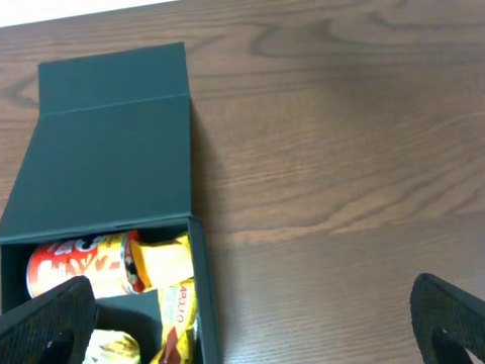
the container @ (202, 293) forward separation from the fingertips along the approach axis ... 19 cm
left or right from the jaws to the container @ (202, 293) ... left
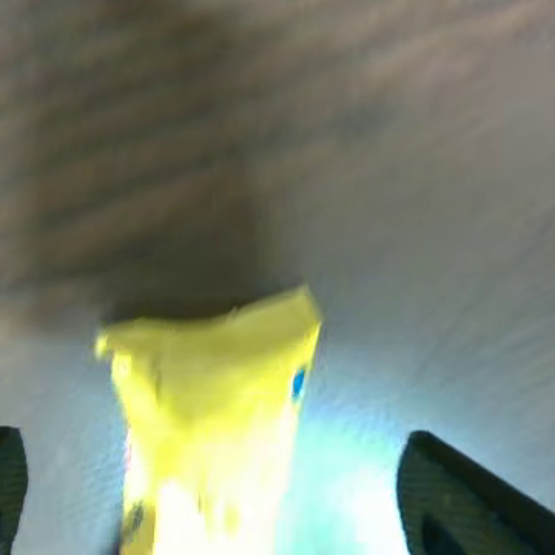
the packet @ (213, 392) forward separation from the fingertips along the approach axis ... 4 cm
